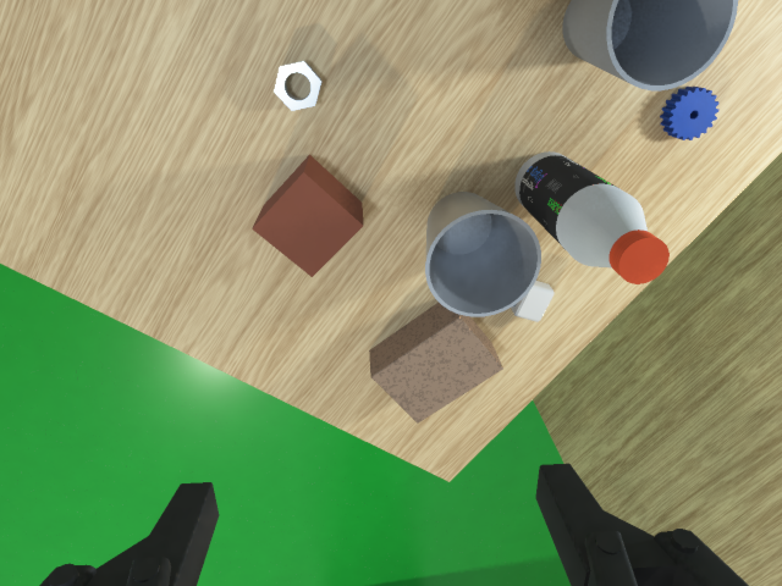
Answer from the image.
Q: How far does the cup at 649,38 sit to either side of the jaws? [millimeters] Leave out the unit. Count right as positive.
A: +209
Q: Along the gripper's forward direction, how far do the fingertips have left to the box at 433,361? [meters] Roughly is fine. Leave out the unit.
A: 0.32
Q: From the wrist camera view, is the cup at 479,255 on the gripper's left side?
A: No.
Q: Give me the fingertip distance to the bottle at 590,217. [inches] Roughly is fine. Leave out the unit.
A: 10
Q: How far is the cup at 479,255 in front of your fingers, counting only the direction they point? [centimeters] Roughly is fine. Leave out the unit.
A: 34
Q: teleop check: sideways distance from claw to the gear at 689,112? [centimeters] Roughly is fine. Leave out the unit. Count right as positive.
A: +27
